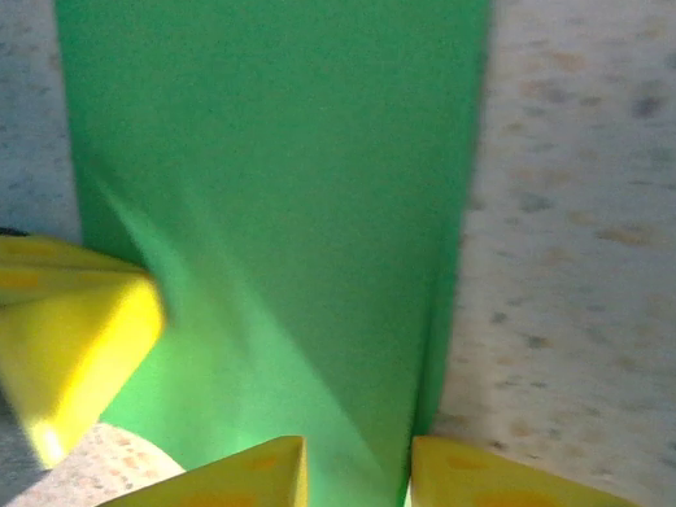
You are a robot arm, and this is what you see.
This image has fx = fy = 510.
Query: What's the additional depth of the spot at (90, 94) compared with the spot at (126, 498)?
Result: ~0.052 m
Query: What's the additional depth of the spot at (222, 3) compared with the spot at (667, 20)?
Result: ~0.033 m
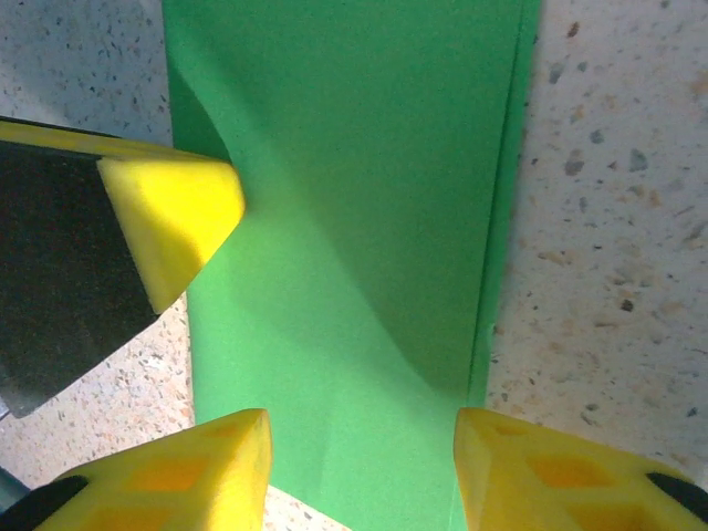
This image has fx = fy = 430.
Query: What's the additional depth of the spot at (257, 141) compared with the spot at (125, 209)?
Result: ~0.029 m
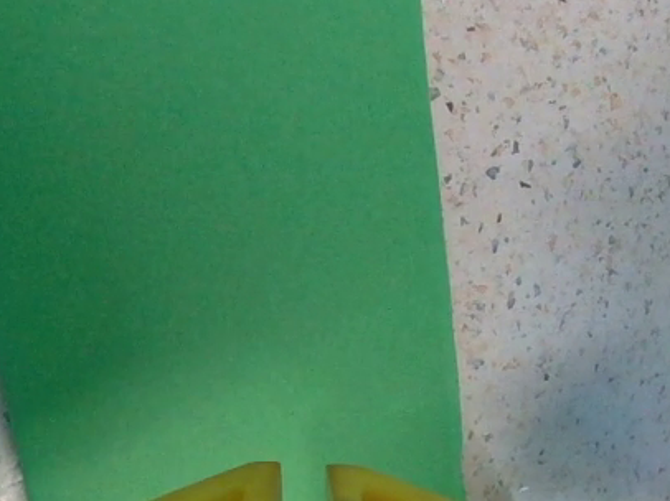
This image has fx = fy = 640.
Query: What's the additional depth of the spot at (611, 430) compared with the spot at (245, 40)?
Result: ~0.080 m
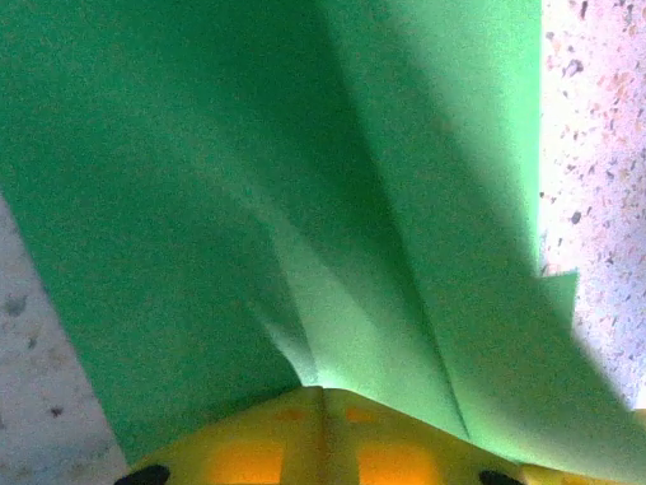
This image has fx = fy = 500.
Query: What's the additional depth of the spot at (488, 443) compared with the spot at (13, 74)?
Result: ~0.070 m
